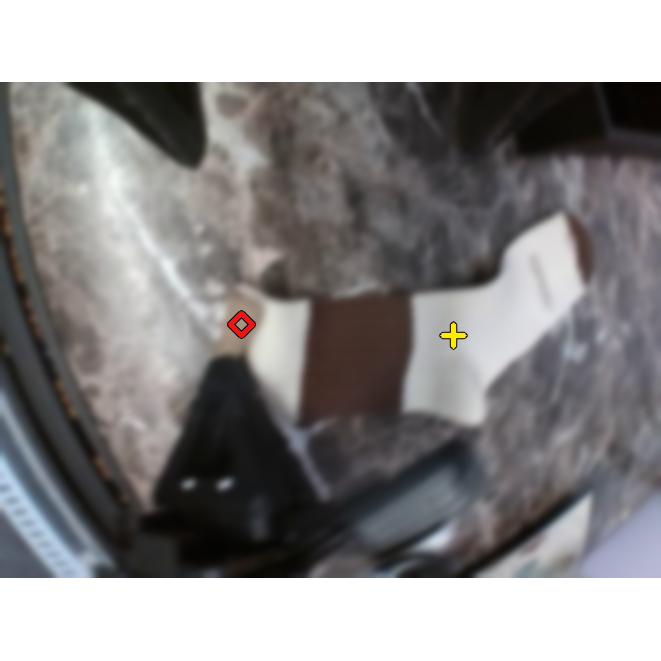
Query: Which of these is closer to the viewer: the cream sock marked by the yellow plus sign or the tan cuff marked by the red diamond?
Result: The tan cuff.
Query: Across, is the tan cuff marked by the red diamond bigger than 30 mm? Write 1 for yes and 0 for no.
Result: 0
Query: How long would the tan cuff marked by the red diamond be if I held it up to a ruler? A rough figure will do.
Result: 29 mm.
